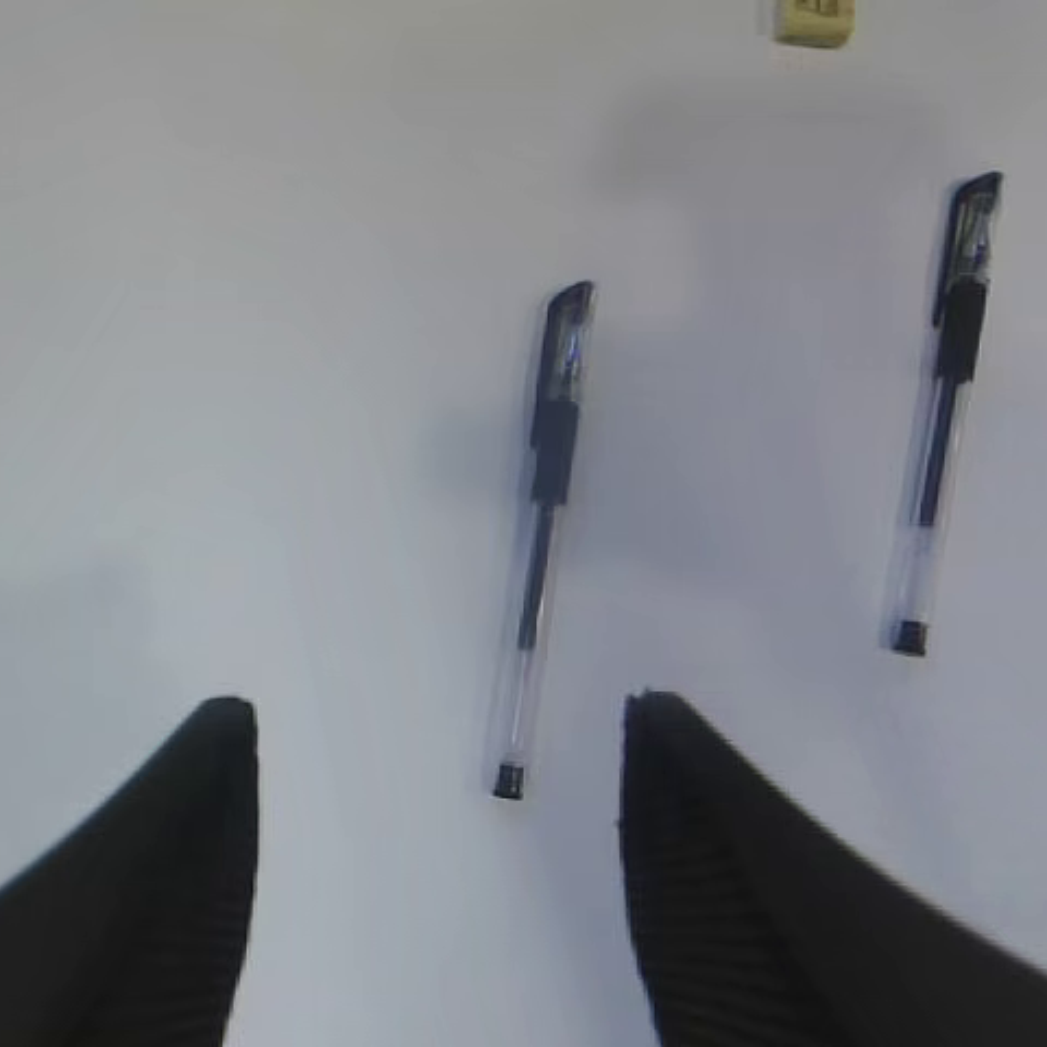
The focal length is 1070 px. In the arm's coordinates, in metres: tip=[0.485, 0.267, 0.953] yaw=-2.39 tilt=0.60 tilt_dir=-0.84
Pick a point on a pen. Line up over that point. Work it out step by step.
Pen: pixel (965, 273)
Where the gripper would land: (420, 751)
Offset right in the image ~ 0.163 m
Offset up in the image ~ 0.141 m
Image right, in the arm's axes = (cos(yaw), sin(yaw)) = (cos(-2.39), sin(-2.39)) = (-0.731, -0.683)
Image up, in the arm's axes = (-sin(yaw), cos(yaw)) = (0.683, -0.731)
Move = offset right * image right + offset up * image up = 0.163 * (-0.731, -0.683) + 0.141 * (0.683, -0.731) = (-0.023, -0.214) m
Goal = tip + move = (0.485, 0.267) + (-0.023, -0.214) = (0.462, 0.053) m
Length of the move = sqrt((-0.023)**2 + (-0.214)**2) = 0.215 m
Lined up already (within 0.02 m)? 0.215 >= 0.02, so no
